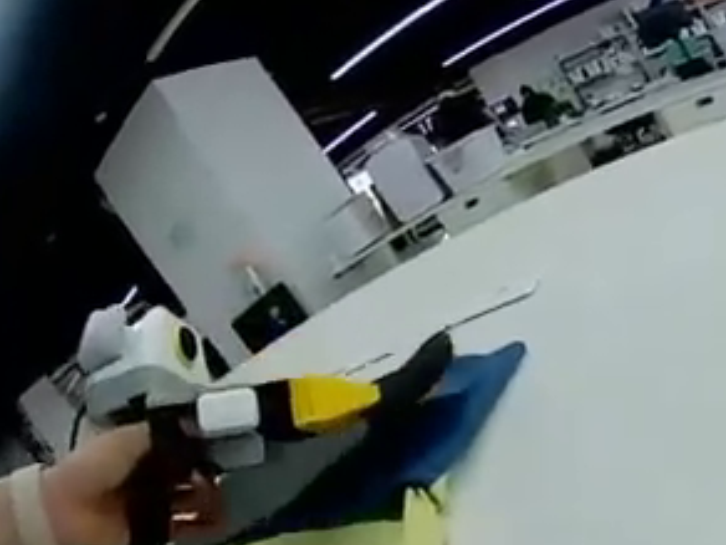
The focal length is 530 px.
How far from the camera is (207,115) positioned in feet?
10.245

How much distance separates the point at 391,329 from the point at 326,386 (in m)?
0.413

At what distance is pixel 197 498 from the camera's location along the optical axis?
0.885ft

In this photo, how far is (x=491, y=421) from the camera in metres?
0.283

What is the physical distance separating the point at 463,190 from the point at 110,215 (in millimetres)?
3131

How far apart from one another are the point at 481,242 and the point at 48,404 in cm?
598.2

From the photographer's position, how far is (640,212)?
1.625 ft

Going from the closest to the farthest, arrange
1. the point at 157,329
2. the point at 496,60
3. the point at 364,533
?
the point at 364,533 → the point at 157,329 → the point at 496,60

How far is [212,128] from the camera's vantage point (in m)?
3.113

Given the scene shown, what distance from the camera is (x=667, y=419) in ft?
0.605

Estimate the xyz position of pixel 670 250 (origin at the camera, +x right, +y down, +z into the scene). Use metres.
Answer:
(0.230, -0.031, 0.357)

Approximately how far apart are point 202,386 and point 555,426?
0.213 meters

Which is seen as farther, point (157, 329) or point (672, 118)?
point (672, 118)

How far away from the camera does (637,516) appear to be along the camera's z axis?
148 millimetres

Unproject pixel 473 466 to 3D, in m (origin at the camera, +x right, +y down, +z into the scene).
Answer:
(0.056, 0.098, 0.249)

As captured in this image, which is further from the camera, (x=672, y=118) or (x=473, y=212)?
(x=473, y=212)

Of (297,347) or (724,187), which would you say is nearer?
(724,187)

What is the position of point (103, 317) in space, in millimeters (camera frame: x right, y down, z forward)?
(-166, 17, 308)

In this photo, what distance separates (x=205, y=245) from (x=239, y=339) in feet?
2.141

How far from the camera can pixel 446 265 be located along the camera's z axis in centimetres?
87.5

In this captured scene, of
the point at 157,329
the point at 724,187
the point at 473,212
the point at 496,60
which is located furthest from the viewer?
the point at 496,60

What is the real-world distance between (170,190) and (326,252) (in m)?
1.104

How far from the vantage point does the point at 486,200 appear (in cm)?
238.3
